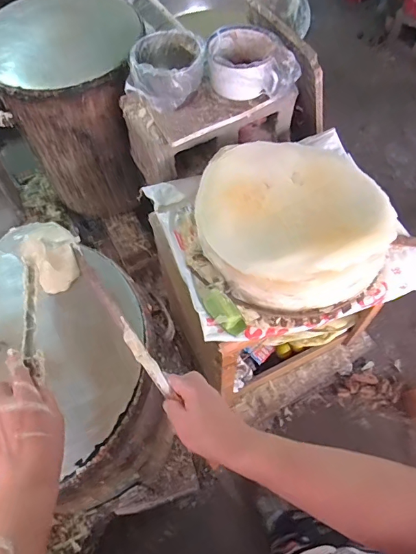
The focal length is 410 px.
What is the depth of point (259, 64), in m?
0.87
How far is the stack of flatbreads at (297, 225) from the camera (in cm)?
81.2
